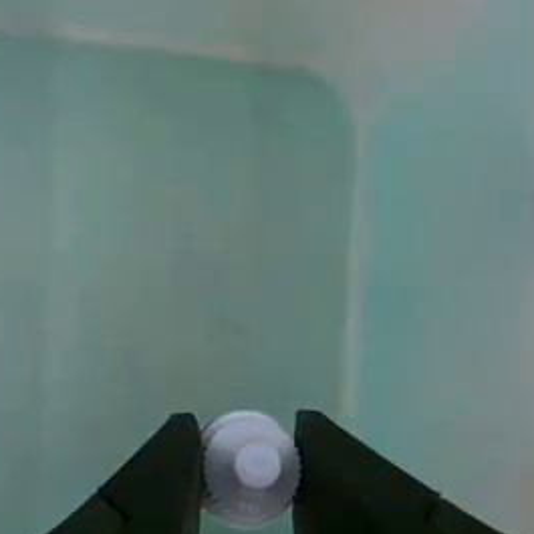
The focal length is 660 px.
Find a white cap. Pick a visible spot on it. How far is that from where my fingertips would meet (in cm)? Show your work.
Where the fingertips would meet: pixel (231, 448), depth ≈ 11.0 cm
White cap: pixel (252, 456), depth ≈ 9.0 cm
Ahead = object depth - fingertip depth = 9.0 - 11.0 = -2.0 cm
Right of the fingertips ≈ 0.1 cm
Down from the fingertips ≈ -0.2 cm
Straight-line distance = √(ahead² + right² + down²) = √((-2.0)² + 0.1² + (-0.2)²) = 2.0 cm
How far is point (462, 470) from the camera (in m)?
0.154
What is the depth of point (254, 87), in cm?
15.8
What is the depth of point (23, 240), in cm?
14.9
